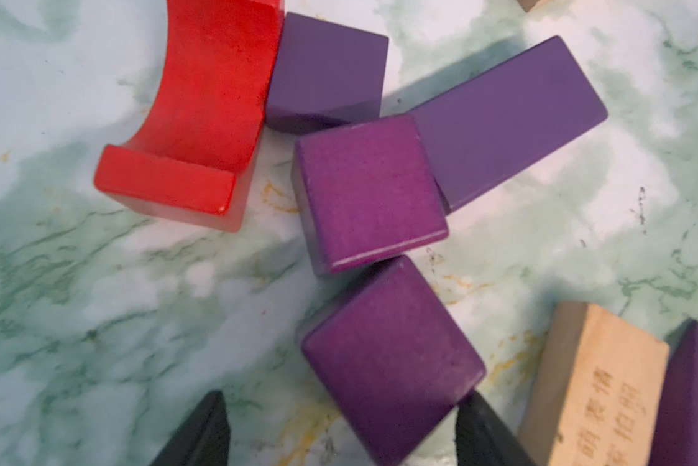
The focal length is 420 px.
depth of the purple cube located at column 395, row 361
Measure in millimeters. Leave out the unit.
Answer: 91
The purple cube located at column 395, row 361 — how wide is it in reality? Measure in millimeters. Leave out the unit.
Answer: 30
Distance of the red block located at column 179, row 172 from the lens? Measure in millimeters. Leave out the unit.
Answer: 89
